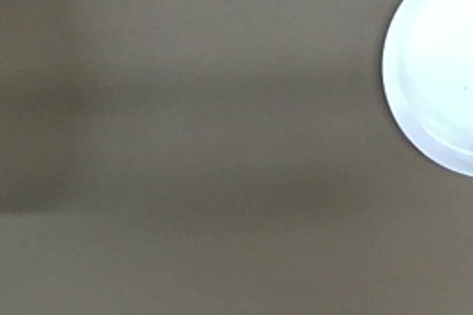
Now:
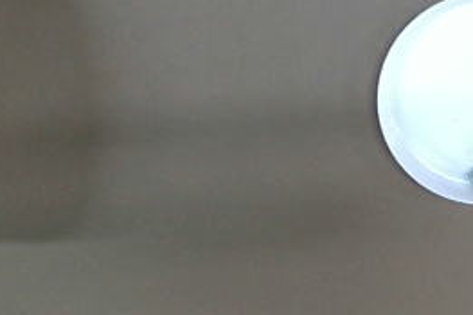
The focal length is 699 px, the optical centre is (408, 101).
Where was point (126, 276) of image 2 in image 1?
[114, 250]
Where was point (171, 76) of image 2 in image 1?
[160, 38]
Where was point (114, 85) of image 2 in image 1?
[98, 47]
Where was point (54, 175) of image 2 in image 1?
[36, 143]
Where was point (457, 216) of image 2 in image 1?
[467, 192]
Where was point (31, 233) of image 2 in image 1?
[12, 204]
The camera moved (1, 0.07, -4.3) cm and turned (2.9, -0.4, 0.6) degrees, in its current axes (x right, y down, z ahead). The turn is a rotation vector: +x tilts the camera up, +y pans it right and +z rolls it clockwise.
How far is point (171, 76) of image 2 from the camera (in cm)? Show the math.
Match in image 1: (160, 38)
Lens distortion: small
With the camera's turn undone = (160, 38) rotated by (-2.9, 0.4, -0.6) degrees = (166, 76)
Shift in x = 166 - 171 = -5 px, too small to triangulate
Depth ≈ 61.7 cm
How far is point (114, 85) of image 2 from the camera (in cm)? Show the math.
Match in image 1: (98, 47)
Lens distortion: small
With the camera's turn undone = (98, 47) rotated by (-2.9, 0.4, -0.6) degrees = (104, 86)
Shift in x = 104 - 114 = -10 px
Pixels from centre = 104 - 408 = -304 px
Depth = (focal length * move right - pixels from centre * move ahead) / shift = (699 * 1 - (-304) * (-4.3)) / (-10) = (699 - 1307.2) / (-10) = -608.2 / (-10) = 60.8 cm
